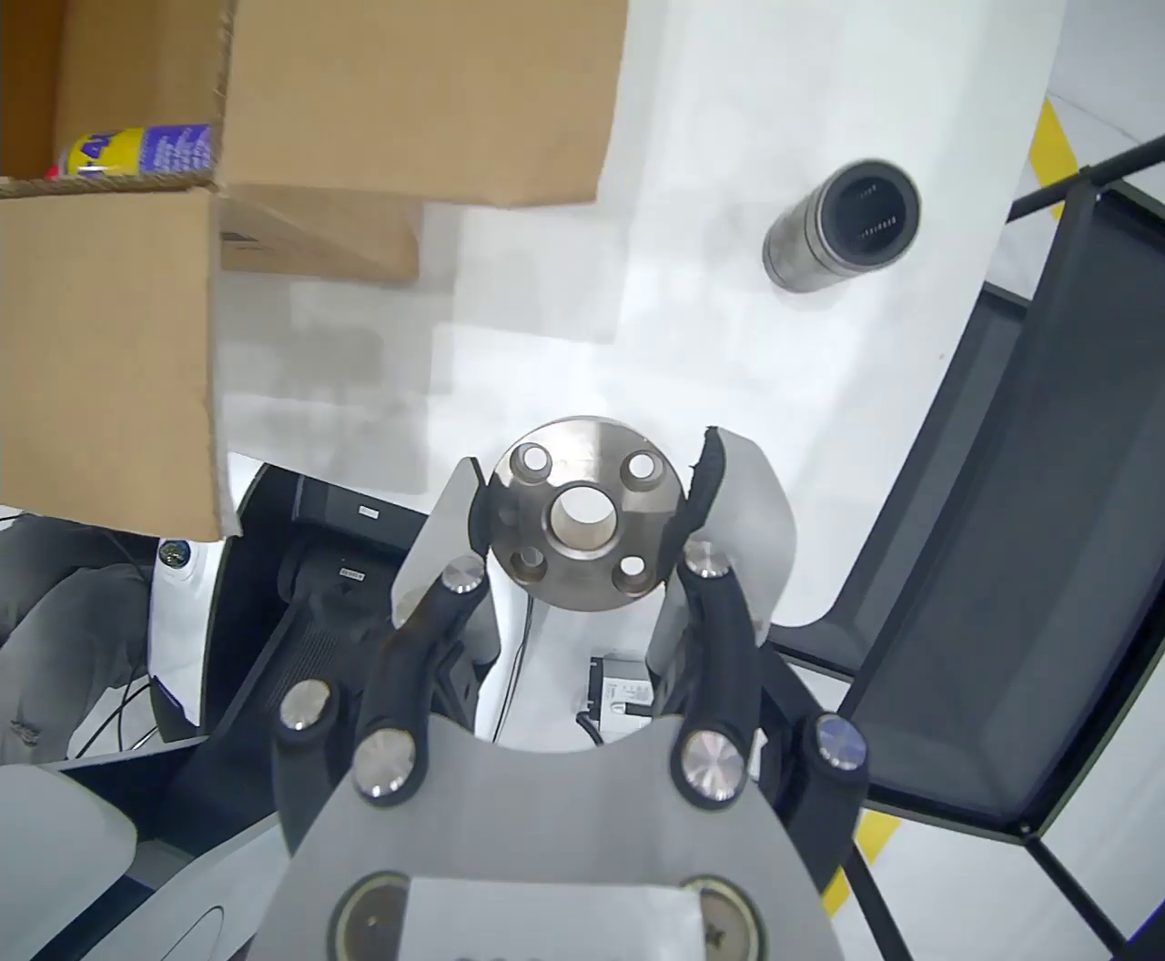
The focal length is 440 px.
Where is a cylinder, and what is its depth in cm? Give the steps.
Location: (856, 225)
Opposite edges: (822, 183), (859, 274)
Span in the image = √((859 − 822)² + (274 − 183)²) = 98 px
Physical span ≈ 4.6 cm
Distance = focal length × physical span / span in the image = 440 × 4.6 / 98 = 20.7 cm
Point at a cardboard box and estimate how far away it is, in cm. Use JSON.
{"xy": [346, 115], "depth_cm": 11.8}
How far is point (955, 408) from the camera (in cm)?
78.5
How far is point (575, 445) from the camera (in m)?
0.116
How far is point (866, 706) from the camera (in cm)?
51.9
